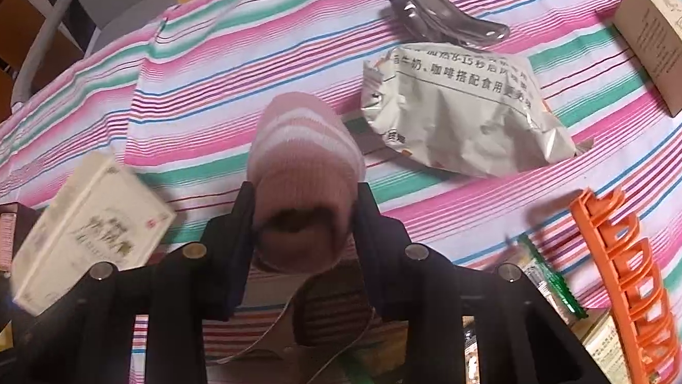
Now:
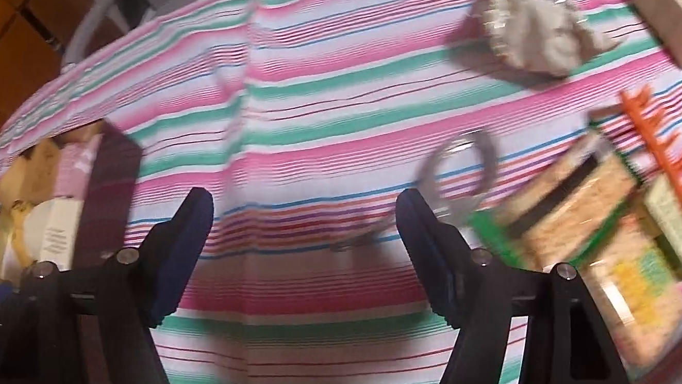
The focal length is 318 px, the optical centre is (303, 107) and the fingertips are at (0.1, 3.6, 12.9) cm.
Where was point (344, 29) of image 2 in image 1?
[228, 93]
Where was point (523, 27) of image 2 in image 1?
[430, 120]
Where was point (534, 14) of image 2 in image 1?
[446, 106]
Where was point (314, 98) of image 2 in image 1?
[186, 191]
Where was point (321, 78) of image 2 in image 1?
[196, 164]
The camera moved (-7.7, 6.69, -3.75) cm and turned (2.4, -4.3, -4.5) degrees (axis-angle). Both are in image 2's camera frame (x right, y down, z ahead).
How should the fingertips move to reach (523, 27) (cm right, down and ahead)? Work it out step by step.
In image 1: (430, 120)
Lens distortion: too large to triangulate
Estimated depth ≈ 16.4 cm
Right of the camera ≈ 14.2 cm
Down from the camera ≈ -5.2 cm
From the fingertips = (right, down, depth) - fingertips = (14.2, -5.2, 16.4) - (0.1, 3.6, 12.9) = (14.1, -8.8, 3.5) cm
Would closing now pinch that exact spot? no
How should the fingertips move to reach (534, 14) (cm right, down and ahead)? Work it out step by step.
In image 1: (446, 106)
Lens distortion: too large to triangulate
Estimated depth ≈ 15.4 cm
Right of the camera ≈ 14.5 cm
Down from the camera ≈ -5.8 cm
From the fingertips = (right, down, depth) - fingertips = (14.5, -5.8, 15.4) - (0.1, 3.6, 12.9) = (14.4, -9.4, 2.5) cm
Would closing now pinch that exact spot? no
